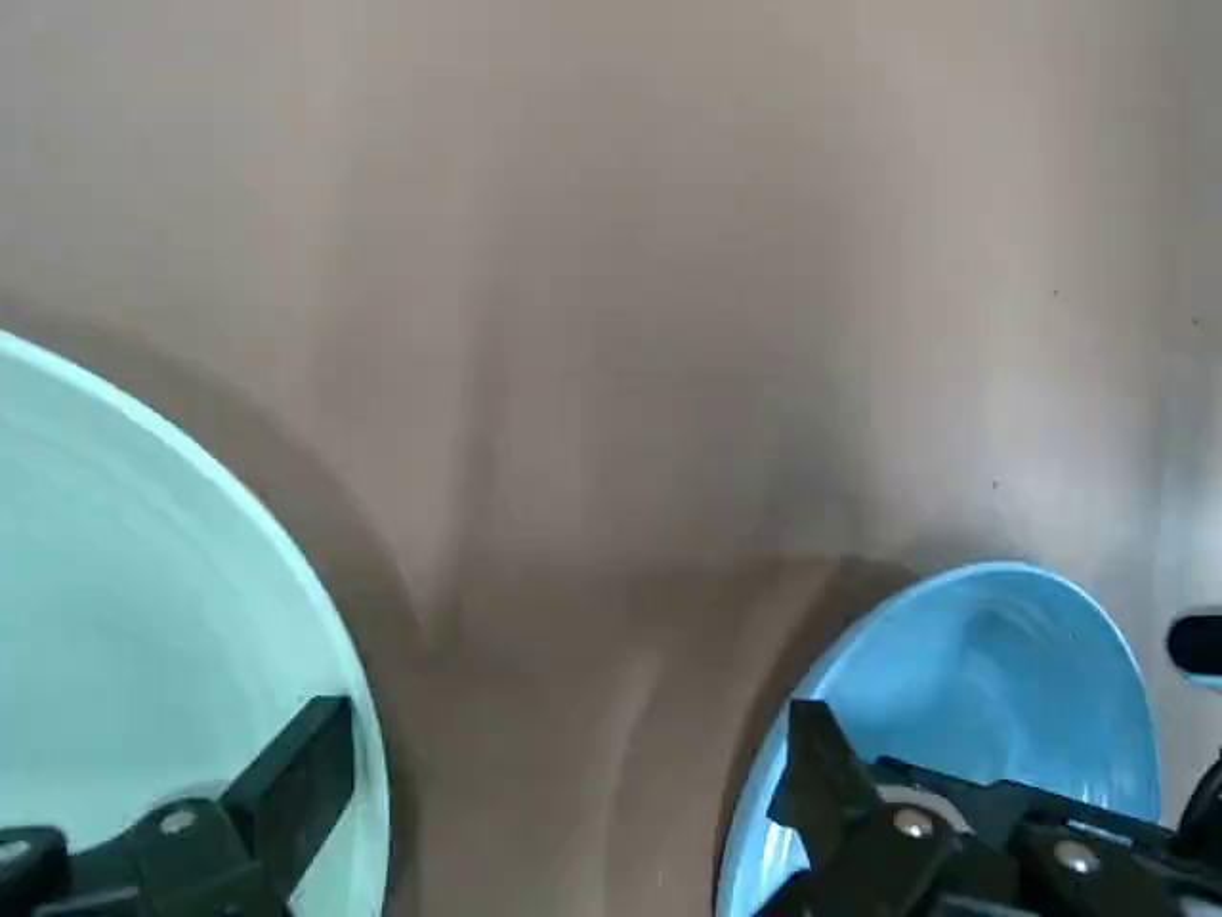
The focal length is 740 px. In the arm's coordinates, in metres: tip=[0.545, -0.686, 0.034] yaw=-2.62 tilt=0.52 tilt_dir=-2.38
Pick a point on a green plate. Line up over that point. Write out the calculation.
Green plate: pixel (134, 629)
Going straight down, the gripper lands at: (529, 678)
Gap right in the image ~ -0.080 m
Gap up in the image ~ 0.022 m
Image right, in the arm's axes = (cos(yaw), sin(yaw)) = (cos(-2.62), sin(-2.62)) = (-0.867, -0.498)
Image up, in the arm's axes = (-sin(yaw), cos(yaw)) = (0.498, -0.867)
Move = gap right * image right + gap up * image up = -0.080 * (-0.867, -0.498) + 0.022 * (0.498, -0.867) = (0.080, 0.021) m
New position = tip + move = (0.545, -0.686) + (0.080, 0.021) = (0.625, -0.665) m
Distance to move = sqrt(0.080**2 + 0.021**2) = 0.083 m
Already lined up (within 0.02 m)? 0.083 >= 0.02, so no
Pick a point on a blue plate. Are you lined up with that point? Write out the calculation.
Blue plate: pixel (995, 648)
Going straight down, the gripper lands at: (529, 678)
Gap right in the image ~ 0.160 m
Gap up in the image ~ -0.010 m (as if seen from straight overhead; perspective puts the point's pixel above the landing spot)
Image right, in the arm's axes = (cos(yaw), sin(yaw)) = (cos(-2.62), sin(-2.62)) = (-0.867, -0.498)
Image up, in the arm's axes = (-sin(yaw), cos(yaw)) = (0.498, -0.867)
Move = gap right * image right + gap up * image up = 0.160 * (-0.867, -0.498) + (-0.010) * (0.498, -0.867) = (-0.144, -0.071) m
New position = tip + move = (0.545, -0.686) + (-0.144, -0.071) = (0.401, -0.757) m
Distance to move = sqrt((-0.144)**2 + (-0.071)**2) = 0.161 m
Lined up (within 0.02 m)? 0.161 >= 0.02, so no
